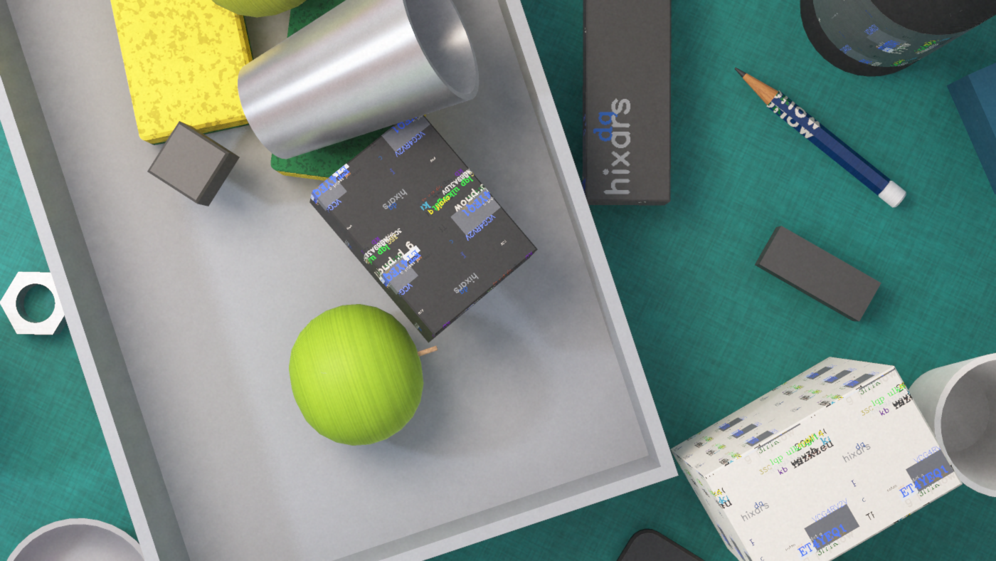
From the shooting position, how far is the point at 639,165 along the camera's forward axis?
3.115 ft

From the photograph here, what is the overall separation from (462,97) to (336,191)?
0.079 m

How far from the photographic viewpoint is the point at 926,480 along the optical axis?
2.700 ft

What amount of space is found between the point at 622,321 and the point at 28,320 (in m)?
0.314

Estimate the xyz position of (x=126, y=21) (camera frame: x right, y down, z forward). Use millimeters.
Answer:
(-191, -133, 955)

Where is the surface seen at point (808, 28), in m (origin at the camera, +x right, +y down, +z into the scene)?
(0.163, -0.132, 0.977)

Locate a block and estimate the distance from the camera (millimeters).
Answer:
[193,164], 925 millimeters

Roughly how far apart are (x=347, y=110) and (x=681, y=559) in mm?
296

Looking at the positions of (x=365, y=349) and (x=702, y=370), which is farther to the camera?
(x=702, y=370)

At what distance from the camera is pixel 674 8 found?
988mm

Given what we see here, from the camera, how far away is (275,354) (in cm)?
98.2

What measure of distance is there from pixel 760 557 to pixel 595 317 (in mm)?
201

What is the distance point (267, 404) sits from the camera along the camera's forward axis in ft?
3.221

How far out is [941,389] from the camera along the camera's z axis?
87.7cm

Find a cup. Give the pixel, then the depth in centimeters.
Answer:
[963,417], 98.1 centimeters

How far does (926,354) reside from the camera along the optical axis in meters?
0.986

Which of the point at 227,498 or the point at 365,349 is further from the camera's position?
the point at 227,498

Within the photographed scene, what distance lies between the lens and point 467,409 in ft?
3.221
